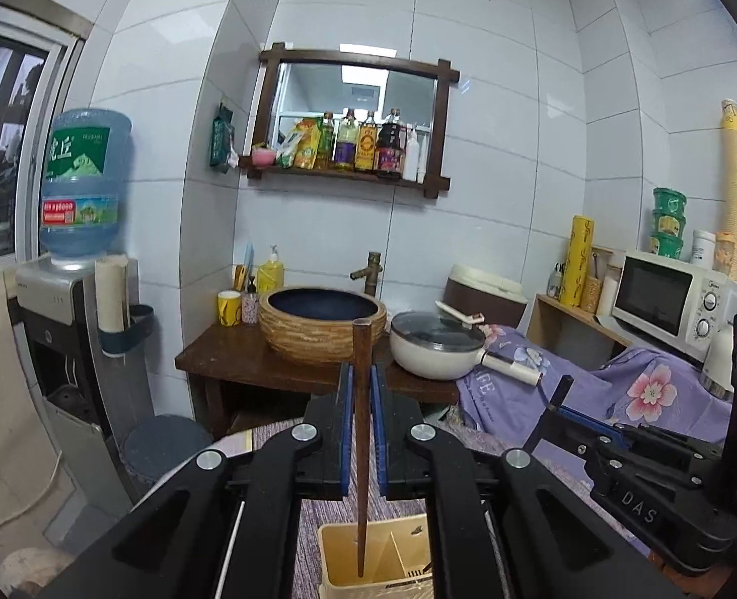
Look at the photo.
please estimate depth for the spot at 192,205 0.737 m
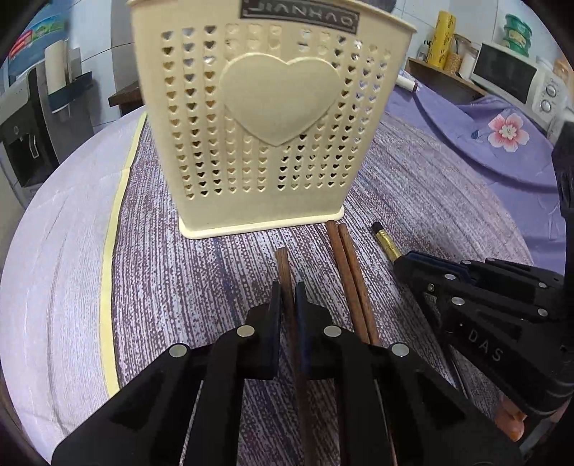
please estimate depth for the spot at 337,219 0.178 m
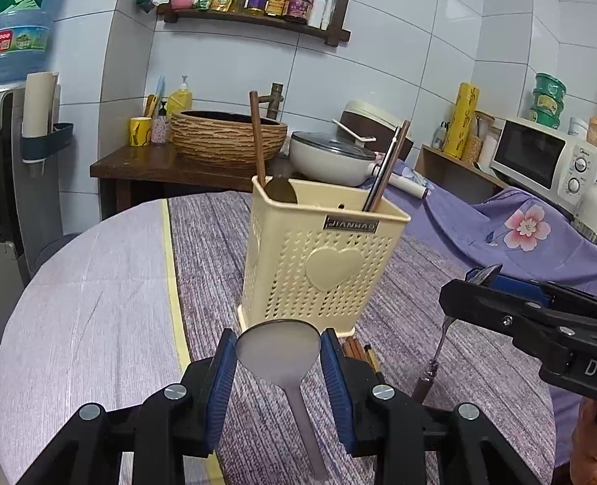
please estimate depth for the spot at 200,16 0.849 m
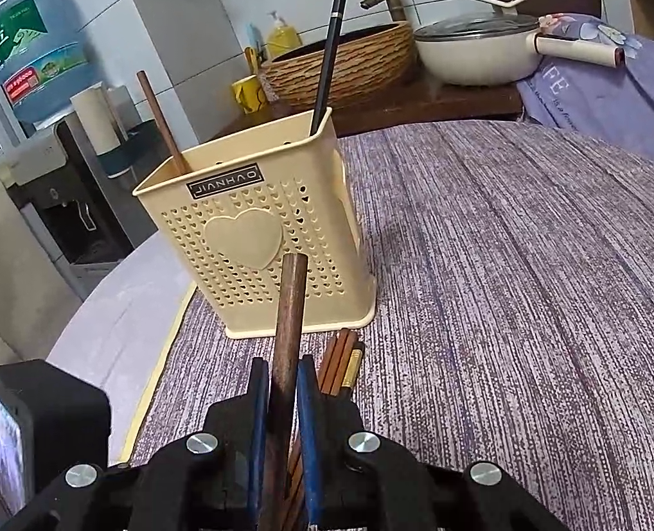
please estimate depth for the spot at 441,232 0.370 m
